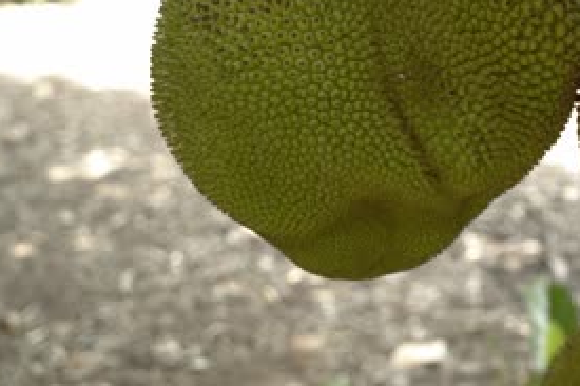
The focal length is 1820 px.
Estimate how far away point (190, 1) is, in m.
0.836
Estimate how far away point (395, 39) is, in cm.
82.3
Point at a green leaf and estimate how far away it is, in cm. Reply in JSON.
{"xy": [551, 319], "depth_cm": 126.7}
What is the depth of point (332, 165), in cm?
82.7
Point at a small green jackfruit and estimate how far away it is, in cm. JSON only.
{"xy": [368, 76], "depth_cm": 82.3}
